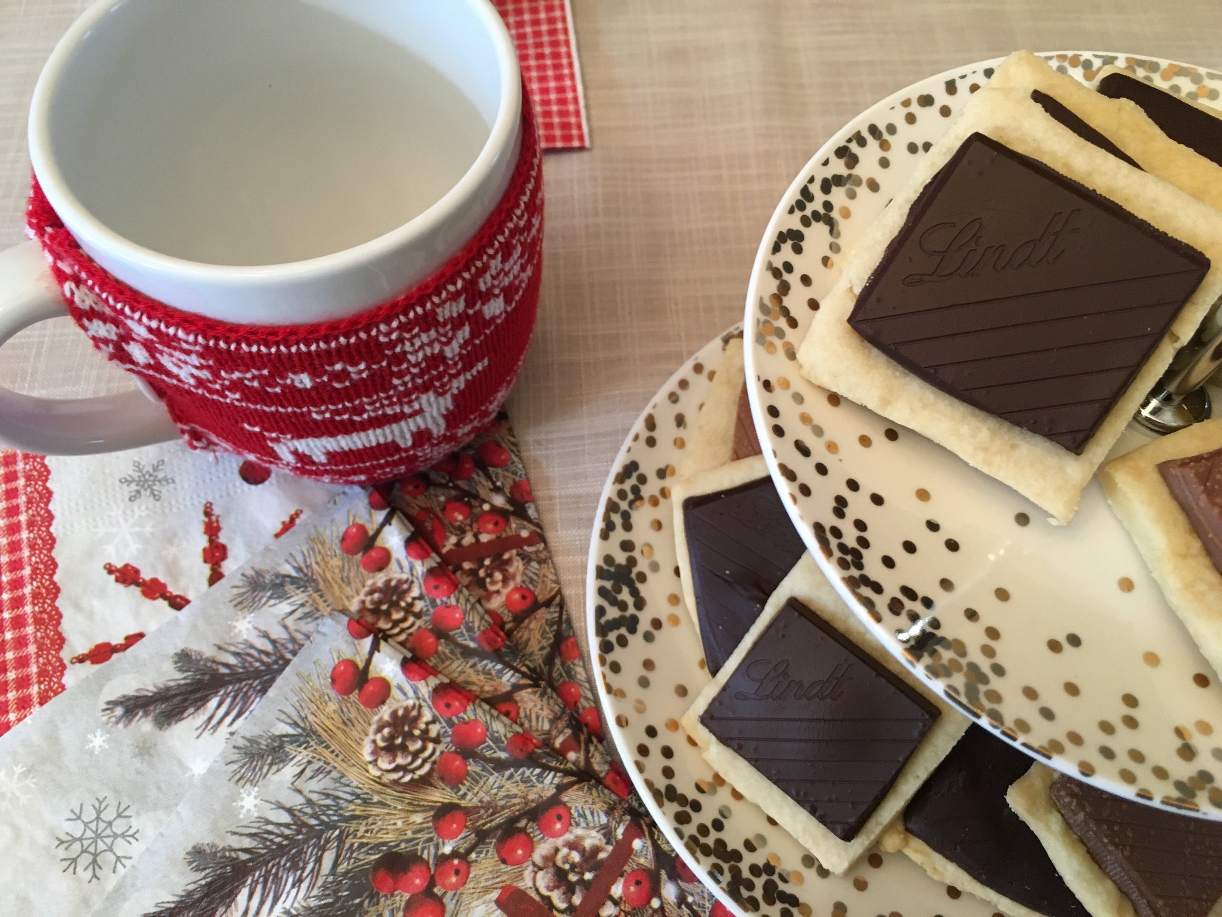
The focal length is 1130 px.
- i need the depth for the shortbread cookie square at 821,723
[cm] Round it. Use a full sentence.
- From the viewpoint of this photo, the shortbread cookie square at 821,723 is 22 cm away.
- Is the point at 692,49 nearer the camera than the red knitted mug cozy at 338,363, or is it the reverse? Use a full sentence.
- In this photo, of the point at 692,49 and the red knitted mug cozy at 338,363, the one closer to the camera is the red knitted mug cozy at 338,363.
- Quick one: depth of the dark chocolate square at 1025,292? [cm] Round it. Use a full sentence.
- The camera sees the dark chocolate square at 1025,292 at a depth of 17 cm.
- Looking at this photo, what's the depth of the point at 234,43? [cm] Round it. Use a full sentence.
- Seen from the camera, the point at 234,43 lies at a depth of 23 cm.
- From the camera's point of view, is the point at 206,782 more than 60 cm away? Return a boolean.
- False
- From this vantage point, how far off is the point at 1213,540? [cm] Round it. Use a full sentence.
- The distance between the lens and the point at 1213,540 is 17 cm.
